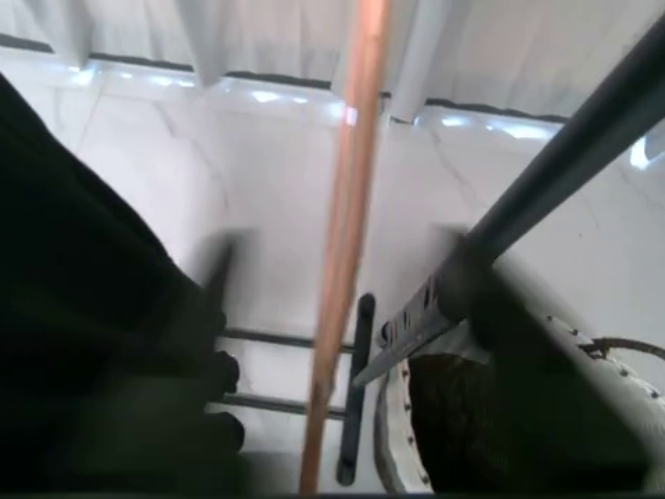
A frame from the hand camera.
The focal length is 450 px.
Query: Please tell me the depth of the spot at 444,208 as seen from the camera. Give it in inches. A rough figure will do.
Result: Roughly 46 in from the viewpoint.
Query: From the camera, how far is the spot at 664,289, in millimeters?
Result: The depth is 1121 mm.
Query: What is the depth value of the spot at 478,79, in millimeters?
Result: Maybe 1168 mm.
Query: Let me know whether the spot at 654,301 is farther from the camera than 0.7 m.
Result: Yep
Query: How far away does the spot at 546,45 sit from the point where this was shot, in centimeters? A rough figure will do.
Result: Depth: 104 cm.
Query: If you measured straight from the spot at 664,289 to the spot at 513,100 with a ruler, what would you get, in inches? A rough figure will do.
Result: Somewhere around 24 in.
